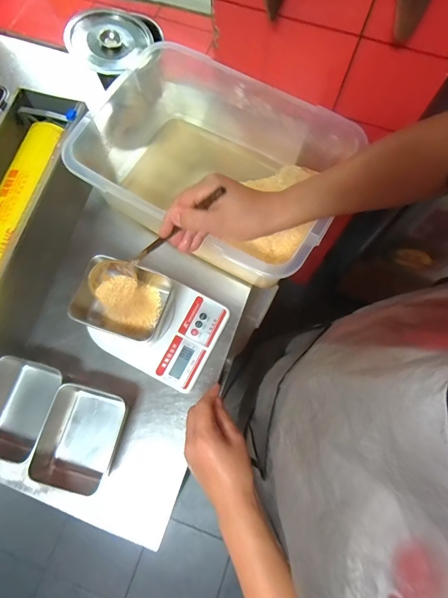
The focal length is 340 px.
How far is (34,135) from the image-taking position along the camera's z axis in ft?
1.89

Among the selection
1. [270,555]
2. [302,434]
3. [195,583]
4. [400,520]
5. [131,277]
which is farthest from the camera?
[195,583]

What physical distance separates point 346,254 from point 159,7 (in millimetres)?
855

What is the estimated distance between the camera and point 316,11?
0.64 m

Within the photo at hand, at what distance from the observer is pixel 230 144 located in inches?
26.76

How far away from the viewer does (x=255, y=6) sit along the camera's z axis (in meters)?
0.55

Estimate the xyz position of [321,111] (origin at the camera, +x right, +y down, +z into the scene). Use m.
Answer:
(0.151, -0.292, 0.532)

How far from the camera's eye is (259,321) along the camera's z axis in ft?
3.09

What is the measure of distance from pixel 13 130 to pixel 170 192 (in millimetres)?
280

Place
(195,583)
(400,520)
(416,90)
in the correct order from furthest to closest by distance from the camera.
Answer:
(195,583) → (416,90) → (400,520)

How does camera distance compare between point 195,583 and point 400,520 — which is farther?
point 195,583

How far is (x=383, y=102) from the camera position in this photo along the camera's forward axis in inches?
24.48

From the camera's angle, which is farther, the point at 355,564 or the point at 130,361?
the point at 130,361

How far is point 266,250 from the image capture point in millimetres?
581

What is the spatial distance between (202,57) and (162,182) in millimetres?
220

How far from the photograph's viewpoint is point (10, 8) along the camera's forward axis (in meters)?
0.86

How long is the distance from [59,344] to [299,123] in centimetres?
54.5

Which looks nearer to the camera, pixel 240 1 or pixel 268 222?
pixel 268 222

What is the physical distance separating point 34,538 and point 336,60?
5.649ft

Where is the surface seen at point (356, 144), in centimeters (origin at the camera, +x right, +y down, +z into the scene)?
(20.8, -24.2, 53.6)

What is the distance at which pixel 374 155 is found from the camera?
0.35 metres

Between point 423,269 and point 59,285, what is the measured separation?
1.02 m

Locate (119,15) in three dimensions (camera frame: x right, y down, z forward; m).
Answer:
(-0.202, -0.548, 0.662)
